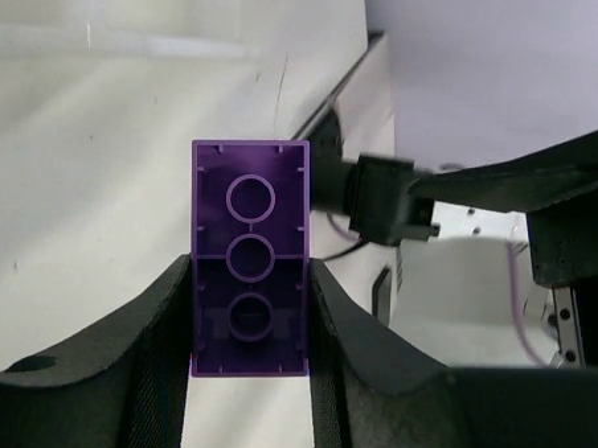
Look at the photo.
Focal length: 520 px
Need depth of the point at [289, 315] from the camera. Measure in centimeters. Around 13.5 cm.
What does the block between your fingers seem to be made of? It seems to be made of plastic.
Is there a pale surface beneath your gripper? Yes, there is a pale, whitish surface below it.
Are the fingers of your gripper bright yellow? No, they're black.
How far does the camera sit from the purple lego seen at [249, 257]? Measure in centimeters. Around 13.4 cm.
